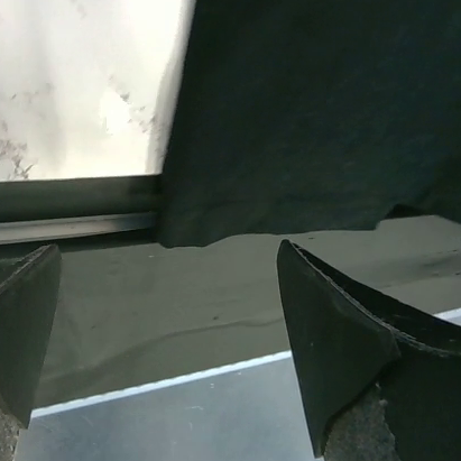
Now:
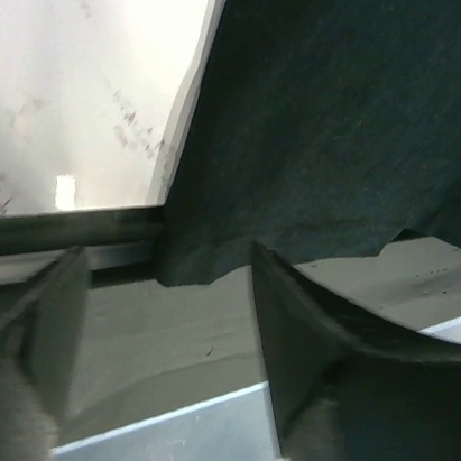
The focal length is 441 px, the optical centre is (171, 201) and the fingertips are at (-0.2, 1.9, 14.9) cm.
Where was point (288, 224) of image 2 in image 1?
[277, 195]
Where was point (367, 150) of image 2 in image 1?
[345, 126]
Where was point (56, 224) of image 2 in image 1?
[71, 191]
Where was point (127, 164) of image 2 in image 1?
[125, 137]
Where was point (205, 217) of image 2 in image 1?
[197, 185]
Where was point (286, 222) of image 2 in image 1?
[275, 193]
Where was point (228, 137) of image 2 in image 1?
[210, 113]
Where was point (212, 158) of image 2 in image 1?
[196, 131]
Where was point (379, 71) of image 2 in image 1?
[344, 53]
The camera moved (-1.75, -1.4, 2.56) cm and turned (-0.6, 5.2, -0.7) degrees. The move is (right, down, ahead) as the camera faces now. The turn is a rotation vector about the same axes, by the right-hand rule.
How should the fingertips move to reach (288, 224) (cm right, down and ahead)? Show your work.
Match in image 1: (277, 195)
Lens distortion: small
Without the rotation = (277, 195) rotated by (0.6, -5.2, 0.7) degrees = (236, 192)
Disparity in x = 236 - 288 = -52 px
Pixels from centre = 236 - 171 = 65 px
Depth = (focal length * move right - pixels from centre * move ahead) / disparity = (441 * (-1.75) - 65 * 2.56) / (-52) = (-771.75 - 166.4) / (-52) = -938.15 / (-52) = 18.0 cm
Right of the camera = (x - centre x) * depth / focal length = (288 - 171) * 18.0 / 441 = 4.8 cm
Down from the camera = (y - centre y) * depth / focal length = (224 - 201) * 18.0 / 441 = 0.9 cm
Offset = (right, down, depth) - fingertips = (4.8, 0.9, 18.0) - (-0.2, 1.9, 14.9) = (5.0, -1.0, 3.1) cm
Would closing now pinch that exact spot? no
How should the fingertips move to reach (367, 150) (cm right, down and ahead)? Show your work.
Match in image 1: (345, 126)
Lens distortion: small
Without the rotation = (345, 126) rotated by (0.6, -5.2, 0.7) degrees = (301, 125)
Disparity in x = 301 - 367 = -66 px
Pixels from centre = 301 - 171 = 130 px
Depth = (focal length * move right - pixels from centre * move ahead) / disparity = (441 * (-1.75) - 130 * 2.56) / (-66) = (-771.75 - 332.8) / (-66) = -1104.55 / (-66) = 16.7 cm
Right of the camera = (x - centre x) * depth / focal length = (367 - 171) * 16.7 / 441 = 7.4 cm
Down from the camera = (y - centre y) * depth / focal length = (150 - 201) * 16.7 / 441 = -1.9 cm
Offset = (right, down, depth) - fingertips = (7.4, -1.9, 16.7) - (-0.2, 1.9, 14.9) = (7.6, -3.8, 1.8) cm
Would closing now pinch that exact spot? no
